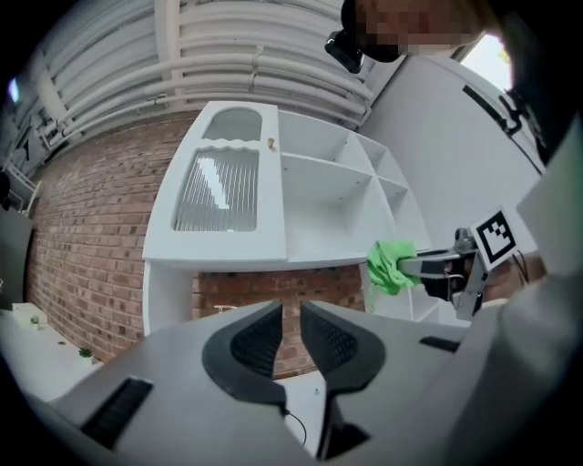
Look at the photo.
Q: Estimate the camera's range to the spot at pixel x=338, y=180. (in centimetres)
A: 52.3 centimeters
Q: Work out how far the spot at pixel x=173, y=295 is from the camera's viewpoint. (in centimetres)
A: 27.6 centimeters
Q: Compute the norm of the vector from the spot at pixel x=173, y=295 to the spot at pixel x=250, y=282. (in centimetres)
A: 29.5 centimeters
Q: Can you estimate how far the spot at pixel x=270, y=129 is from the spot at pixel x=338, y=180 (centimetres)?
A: 32.2 centimeters
